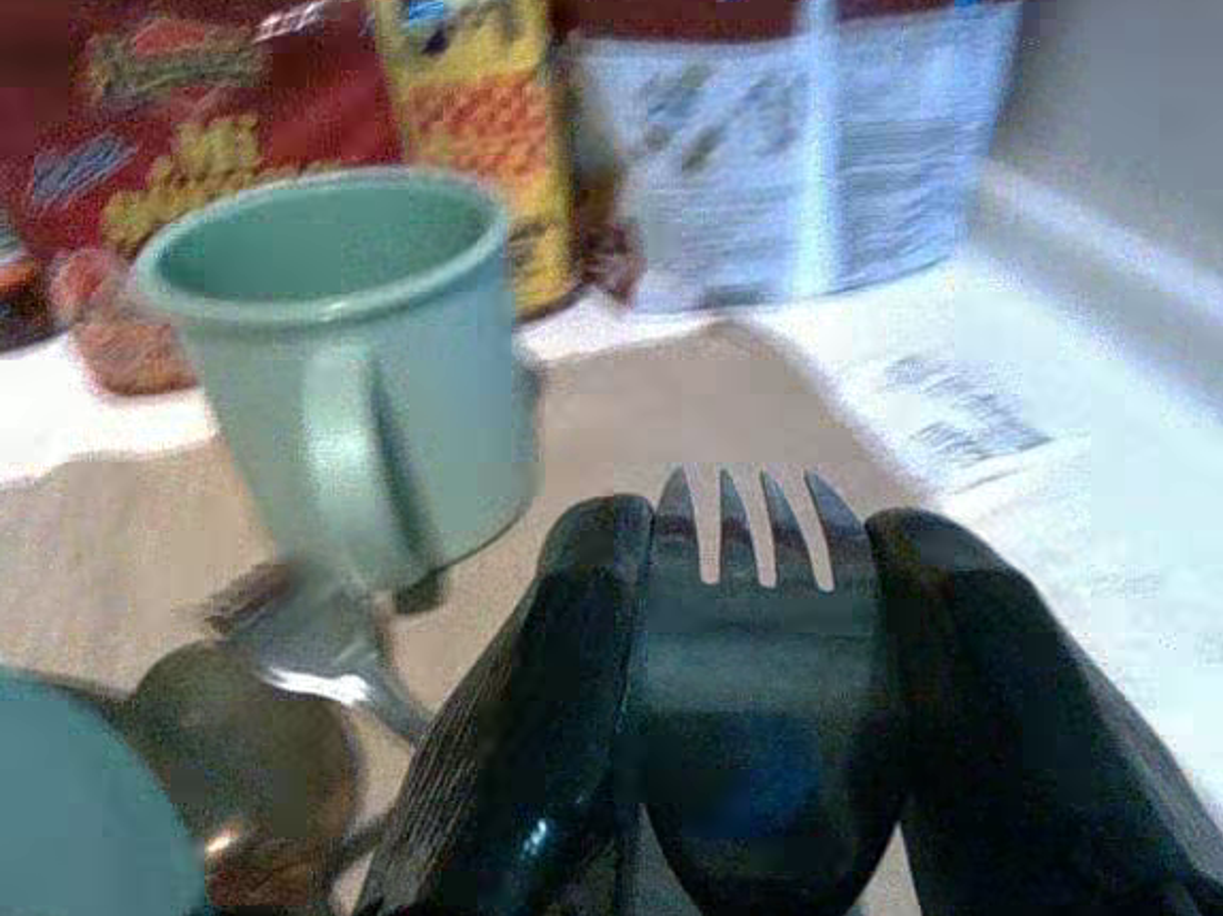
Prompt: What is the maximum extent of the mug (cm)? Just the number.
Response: 10.5

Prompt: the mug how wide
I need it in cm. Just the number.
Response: 7.0

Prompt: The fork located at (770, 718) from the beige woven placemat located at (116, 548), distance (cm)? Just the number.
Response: 22.0

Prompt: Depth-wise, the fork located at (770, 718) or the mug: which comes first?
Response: fork

